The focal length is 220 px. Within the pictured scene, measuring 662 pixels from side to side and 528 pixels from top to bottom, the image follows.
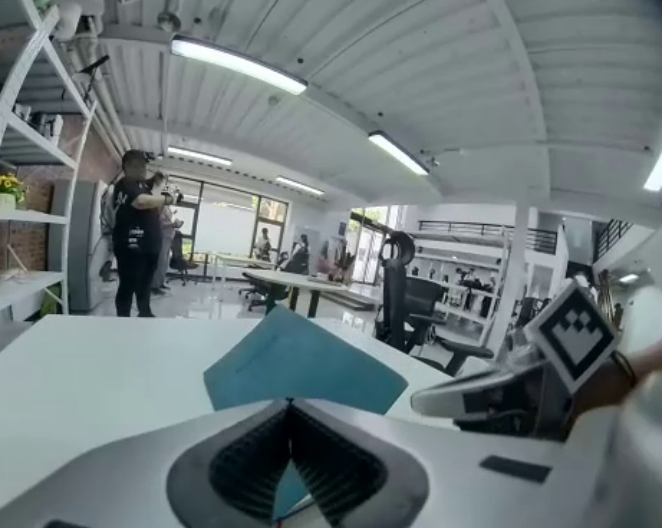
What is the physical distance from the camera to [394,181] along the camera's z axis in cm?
442.3

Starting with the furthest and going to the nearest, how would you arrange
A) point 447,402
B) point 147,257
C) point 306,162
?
point 306,162 > point 147,257 > point 447,402

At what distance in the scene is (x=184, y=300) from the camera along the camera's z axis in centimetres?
278.4

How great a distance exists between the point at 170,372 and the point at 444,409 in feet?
1.097

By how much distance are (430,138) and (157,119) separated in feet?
13.258

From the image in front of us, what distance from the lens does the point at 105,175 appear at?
263.1cm

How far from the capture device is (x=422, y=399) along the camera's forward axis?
18.1 centimetres

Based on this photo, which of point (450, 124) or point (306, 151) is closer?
point (450, 124)

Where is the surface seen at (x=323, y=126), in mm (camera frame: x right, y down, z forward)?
(-38, -1982, 2950)

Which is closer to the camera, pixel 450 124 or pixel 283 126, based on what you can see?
pixel 450 124

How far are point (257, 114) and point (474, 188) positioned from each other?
376.2 centimetres

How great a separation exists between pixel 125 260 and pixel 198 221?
11.181 ft

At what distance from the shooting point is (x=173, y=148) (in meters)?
2.886

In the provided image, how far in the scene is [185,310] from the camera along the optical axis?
242.8 centimetres

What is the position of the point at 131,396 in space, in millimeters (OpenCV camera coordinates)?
(-225, 150, 153)

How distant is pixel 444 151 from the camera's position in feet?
9.594

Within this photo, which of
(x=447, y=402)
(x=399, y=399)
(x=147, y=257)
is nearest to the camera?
(x=447, y=402)

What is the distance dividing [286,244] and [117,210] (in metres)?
3.874

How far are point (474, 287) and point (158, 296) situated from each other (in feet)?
16.685

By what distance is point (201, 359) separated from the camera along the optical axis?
28.2 cm

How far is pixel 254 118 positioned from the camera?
278.0 cm

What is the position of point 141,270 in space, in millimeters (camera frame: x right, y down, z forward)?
(-1539, 6, 1364)

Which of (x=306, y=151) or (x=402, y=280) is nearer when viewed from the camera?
(x=402, y=280)
